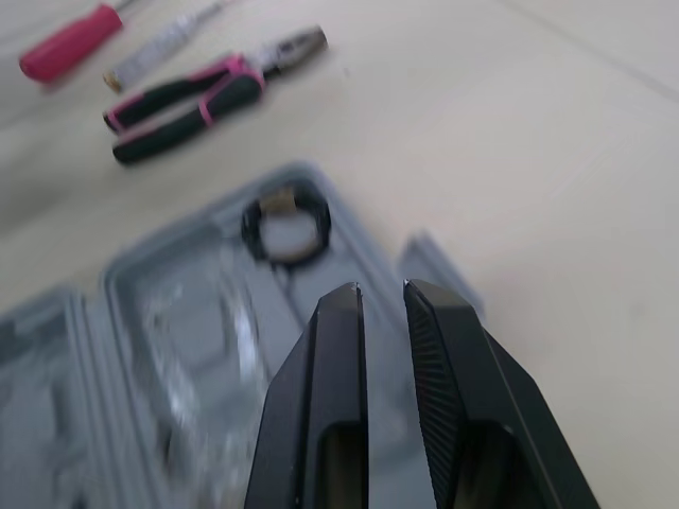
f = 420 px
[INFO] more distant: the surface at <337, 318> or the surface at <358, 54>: surface at <358, 54>
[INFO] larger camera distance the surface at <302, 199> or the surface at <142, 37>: surface at <142, 37>
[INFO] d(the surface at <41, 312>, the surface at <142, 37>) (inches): 11.0
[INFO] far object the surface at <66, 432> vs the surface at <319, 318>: surface at <66, 432>
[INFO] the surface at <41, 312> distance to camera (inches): 7.9
